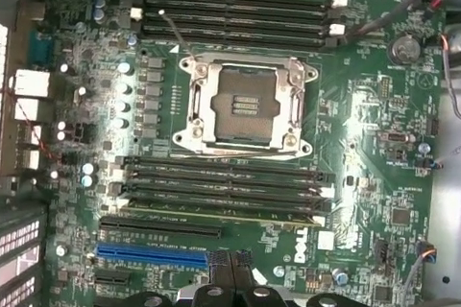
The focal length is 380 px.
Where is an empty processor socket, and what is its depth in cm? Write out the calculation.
Pixel: (242, 106)
Opposite edges: (189, 102), (303, 109)
Size in pixels = √((303 - 189)² + (109 - 102)²) = 114 px
Physical size ≈ 8.4 cm
Depth = focal length × physical size / size in pixels = 380 × 8.4 / 114 = 28.0 cm
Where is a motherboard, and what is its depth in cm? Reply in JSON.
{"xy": [361, 124], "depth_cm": 28.1}
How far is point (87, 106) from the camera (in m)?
0.287
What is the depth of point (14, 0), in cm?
23.7
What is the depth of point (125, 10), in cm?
28.6
